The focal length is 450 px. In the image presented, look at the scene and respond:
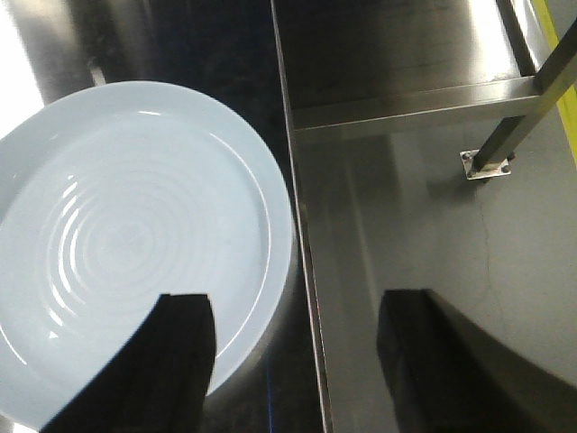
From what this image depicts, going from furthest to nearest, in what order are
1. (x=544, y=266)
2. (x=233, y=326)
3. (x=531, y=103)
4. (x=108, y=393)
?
(x=544, y=266) > (x=531, y=103) > (x=233, y=326) > (x=108, y=393)

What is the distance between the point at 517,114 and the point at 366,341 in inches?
22.03

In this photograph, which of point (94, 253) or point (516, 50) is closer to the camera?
point (94, 253)

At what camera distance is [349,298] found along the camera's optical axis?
1046 millimetres

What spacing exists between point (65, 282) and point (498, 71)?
72.6 centimetres

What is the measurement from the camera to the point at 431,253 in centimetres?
106.5

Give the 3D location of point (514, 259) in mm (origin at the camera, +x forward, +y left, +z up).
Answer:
(1036, -513, -131)

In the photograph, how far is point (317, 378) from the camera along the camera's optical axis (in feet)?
0.72

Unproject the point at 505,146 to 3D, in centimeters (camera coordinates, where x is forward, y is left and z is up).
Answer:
(89.0, -42.4, 10.9)

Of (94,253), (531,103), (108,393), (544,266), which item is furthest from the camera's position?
(544,266)

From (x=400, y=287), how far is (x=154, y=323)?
39.53 inches

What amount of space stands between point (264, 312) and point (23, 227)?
14.7 centimetres

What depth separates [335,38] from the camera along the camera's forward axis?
807 millimetres

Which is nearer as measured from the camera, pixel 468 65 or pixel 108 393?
pixel 108 393

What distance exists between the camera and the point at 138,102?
0.27m

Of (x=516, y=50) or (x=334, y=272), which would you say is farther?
(x=334, y=272)

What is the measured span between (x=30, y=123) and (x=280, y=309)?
6.98 inches

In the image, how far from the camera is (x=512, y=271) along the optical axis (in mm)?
1027

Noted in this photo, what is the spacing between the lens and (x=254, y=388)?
0.727 feet

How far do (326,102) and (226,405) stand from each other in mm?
604

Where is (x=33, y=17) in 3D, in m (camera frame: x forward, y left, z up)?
(0.321, 0.181, 0.131)

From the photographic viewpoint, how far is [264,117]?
0.886 ft

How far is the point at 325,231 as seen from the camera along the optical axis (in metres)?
1.12
